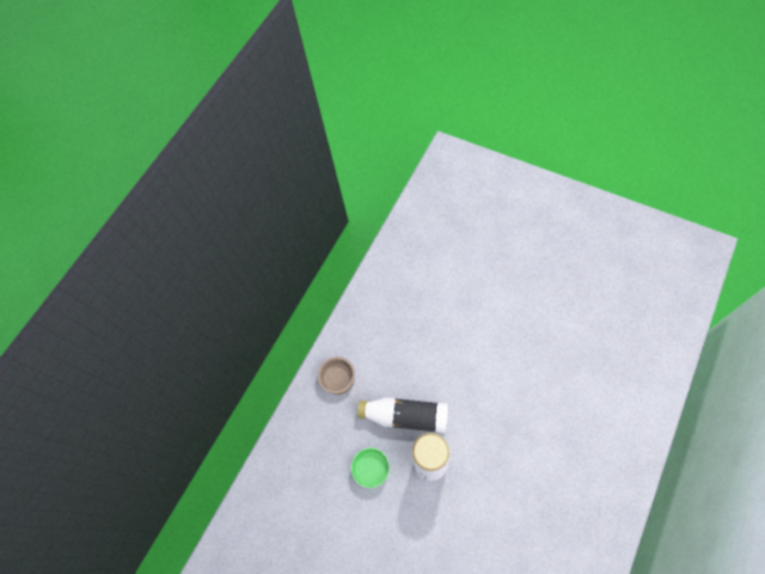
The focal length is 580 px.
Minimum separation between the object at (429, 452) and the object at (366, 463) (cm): 3.9
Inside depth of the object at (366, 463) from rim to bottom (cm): 2.1
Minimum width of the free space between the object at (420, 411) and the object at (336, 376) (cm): 2.9
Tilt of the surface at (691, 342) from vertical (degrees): 90
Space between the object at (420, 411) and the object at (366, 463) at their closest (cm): 3.8
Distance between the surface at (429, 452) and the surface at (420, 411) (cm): 11.6
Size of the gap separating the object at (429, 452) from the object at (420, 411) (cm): 2.0
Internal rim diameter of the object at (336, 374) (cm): 5.5
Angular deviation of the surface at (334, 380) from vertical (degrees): 89
